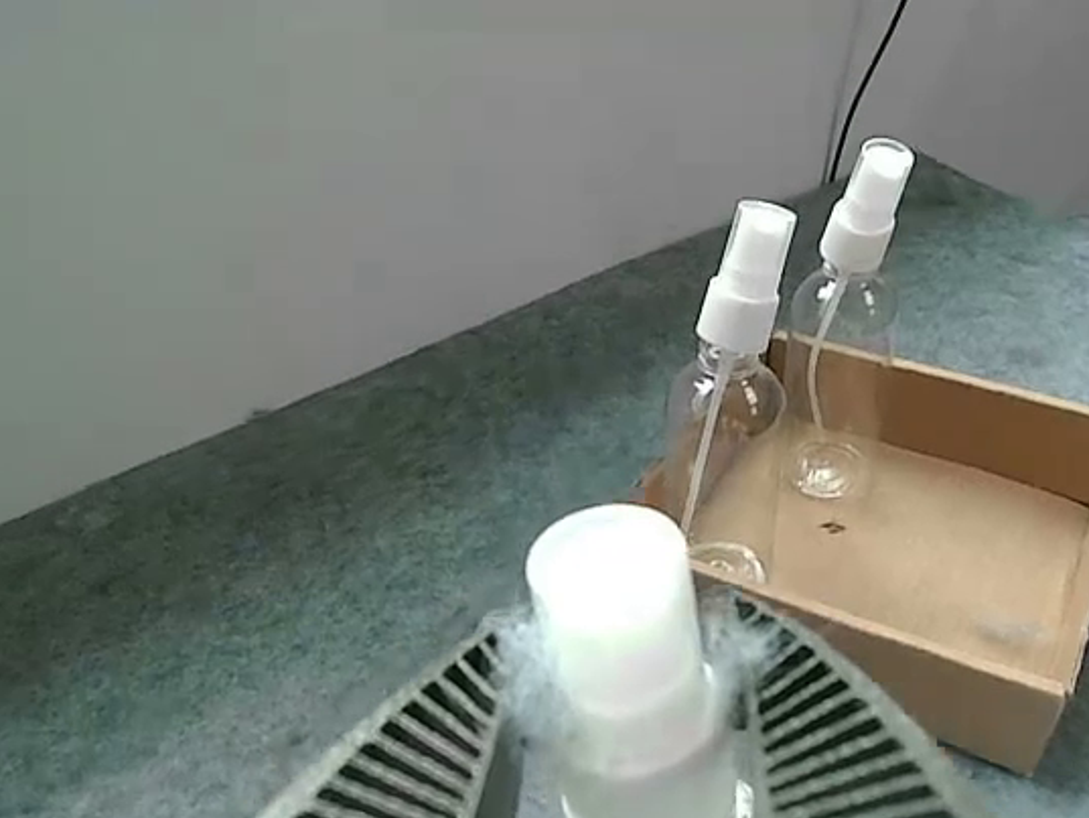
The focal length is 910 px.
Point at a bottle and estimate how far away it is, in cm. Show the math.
Location: (727, 400)
Opposite edges: (673, 384), (784, 394)
Span in pixels = √((784 − 673)² + (394 − 384)²) = 111 px
Real span ≈ 3.9 cm
Depth = focal length × real span ÷ span in pixels = 910 × 3.9 ÷ 111 = 32.0 cm
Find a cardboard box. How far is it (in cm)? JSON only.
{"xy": [958, 583], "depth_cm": 35.8}
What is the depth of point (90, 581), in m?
0.37
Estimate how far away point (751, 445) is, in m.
0.31
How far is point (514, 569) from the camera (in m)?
0.37
